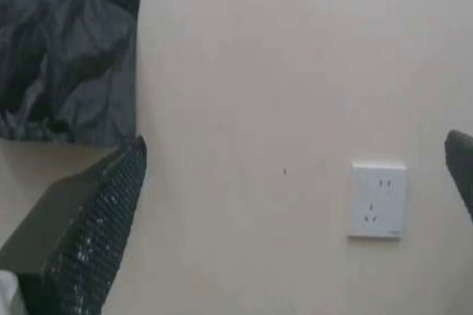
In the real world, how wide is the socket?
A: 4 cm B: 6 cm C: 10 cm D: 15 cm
C
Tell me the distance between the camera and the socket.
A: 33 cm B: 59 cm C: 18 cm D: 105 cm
B
